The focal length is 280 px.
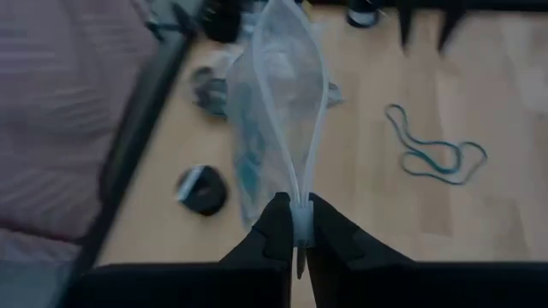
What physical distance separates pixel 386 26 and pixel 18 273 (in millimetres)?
1553

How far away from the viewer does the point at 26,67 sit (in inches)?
33.21

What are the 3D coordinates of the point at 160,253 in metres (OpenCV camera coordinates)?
(-0.160, 0.135, 0.382)

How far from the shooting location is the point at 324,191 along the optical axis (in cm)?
40.5

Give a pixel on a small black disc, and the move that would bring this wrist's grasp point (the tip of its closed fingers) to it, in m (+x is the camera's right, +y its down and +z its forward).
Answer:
(203, 188), offset (-0.111, 0.026, 0.278)

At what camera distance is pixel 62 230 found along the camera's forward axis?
974 millimetres

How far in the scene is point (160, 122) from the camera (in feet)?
1.606

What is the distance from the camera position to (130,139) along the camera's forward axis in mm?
463

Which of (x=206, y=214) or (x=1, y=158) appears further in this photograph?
(x=1, y=158)

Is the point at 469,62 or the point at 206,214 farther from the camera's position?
the point at 469,62

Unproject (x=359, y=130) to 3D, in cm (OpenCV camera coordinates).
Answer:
(13.4, -4.2, 44.7)

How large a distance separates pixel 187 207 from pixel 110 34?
1.134m

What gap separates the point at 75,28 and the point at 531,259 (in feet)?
4.480

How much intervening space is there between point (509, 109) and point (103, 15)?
4.422 feet

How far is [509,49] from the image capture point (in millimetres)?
500

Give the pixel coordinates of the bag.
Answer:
[278,112]

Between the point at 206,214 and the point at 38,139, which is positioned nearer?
the point at 206,214

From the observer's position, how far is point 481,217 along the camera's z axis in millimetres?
367

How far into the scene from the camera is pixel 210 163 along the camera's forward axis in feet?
1.449
